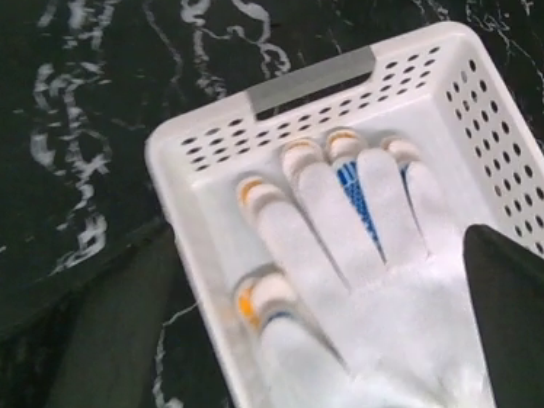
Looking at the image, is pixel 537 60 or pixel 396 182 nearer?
pixel 396 182

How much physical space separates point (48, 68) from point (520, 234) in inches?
14.00

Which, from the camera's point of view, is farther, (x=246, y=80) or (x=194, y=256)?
(x=246, y=80)

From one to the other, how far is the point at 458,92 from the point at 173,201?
200mm

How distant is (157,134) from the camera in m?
0.325

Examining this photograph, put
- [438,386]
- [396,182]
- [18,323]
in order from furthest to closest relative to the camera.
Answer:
[396,182] > [438,386] > [18,323]

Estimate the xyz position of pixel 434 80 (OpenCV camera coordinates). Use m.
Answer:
(0.114, -0.087, 0.389)

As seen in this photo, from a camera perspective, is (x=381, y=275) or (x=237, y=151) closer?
(x=381, y=275)

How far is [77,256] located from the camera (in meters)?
0.397

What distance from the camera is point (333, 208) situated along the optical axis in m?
0.367

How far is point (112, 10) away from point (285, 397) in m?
0.307

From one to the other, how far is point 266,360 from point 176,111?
186 mm

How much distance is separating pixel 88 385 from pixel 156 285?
40 mm

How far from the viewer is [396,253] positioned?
35.9 centimetres

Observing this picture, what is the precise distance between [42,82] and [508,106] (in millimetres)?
325

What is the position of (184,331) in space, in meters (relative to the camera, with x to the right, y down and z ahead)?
(-0.056, 0.083, 0.384)

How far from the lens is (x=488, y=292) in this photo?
12.9 cm

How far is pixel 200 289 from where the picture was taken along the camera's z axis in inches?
12.09

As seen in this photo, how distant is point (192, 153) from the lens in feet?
1.168

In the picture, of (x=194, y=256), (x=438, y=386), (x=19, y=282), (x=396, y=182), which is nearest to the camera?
(x=194, y=256)

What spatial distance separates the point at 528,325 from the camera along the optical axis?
0.103m

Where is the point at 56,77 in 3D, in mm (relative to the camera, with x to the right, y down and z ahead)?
(-158, -93, 426)

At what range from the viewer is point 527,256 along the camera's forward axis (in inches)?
4.48
